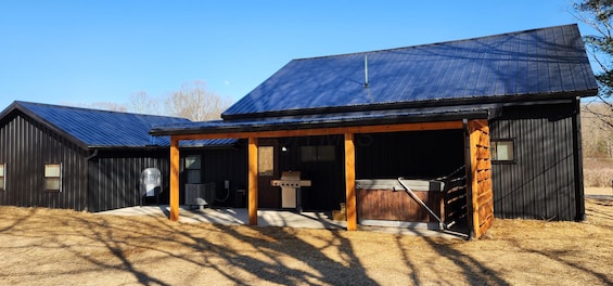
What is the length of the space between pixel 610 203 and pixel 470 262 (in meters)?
10.8

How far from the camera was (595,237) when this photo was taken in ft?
27.9

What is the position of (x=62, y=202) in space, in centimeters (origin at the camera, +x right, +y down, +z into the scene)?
(-815, 197, 1430)

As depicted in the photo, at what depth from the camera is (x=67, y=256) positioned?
7.86 m

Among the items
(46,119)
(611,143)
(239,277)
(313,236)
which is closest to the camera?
(239,277)

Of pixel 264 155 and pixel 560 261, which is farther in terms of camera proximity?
pixel 264 155

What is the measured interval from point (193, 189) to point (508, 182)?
9.31m

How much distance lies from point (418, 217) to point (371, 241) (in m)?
1.51

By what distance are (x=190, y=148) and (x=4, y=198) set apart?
272 inches

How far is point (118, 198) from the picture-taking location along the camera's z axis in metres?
14.7

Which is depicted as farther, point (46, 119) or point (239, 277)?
point (46, 119)

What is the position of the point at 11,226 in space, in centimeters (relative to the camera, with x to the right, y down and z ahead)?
(-778, 222, 1130)

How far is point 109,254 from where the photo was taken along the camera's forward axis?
796 cm

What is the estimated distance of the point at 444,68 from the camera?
13.7m

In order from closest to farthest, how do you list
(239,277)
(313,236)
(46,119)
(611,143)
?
(239,277) < (313,236) < (46,119) < (611,143)

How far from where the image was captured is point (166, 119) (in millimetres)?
21005

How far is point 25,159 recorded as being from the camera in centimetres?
1507

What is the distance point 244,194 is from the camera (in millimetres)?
14680

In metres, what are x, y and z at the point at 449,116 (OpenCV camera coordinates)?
(2.83, -0.53, 8.47)

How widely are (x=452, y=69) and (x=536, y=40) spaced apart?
313cm

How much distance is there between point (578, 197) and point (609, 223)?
91 centimetres

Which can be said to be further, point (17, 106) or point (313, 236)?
point (17, 106)

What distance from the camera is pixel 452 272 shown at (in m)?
6.28
